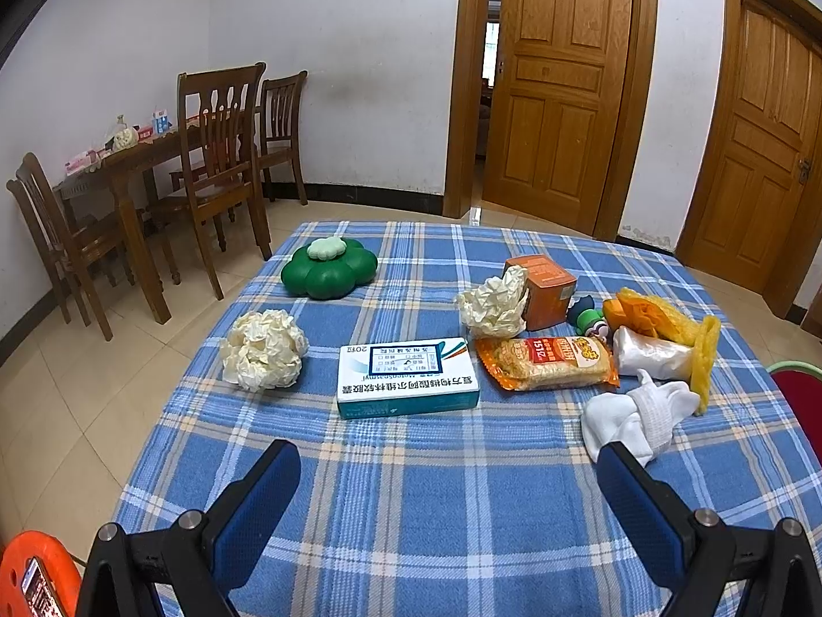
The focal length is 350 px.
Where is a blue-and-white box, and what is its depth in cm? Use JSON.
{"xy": [407, 375], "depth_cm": 22.3}
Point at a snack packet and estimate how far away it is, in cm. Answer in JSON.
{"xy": [547, 363], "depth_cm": 23.8}
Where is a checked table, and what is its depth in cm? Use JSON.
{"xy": [444, 513], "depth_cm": 17.3}
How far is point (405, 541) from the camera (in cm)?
15.9
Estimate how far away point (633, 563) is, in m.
0.146
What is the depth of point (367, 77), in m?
1.544
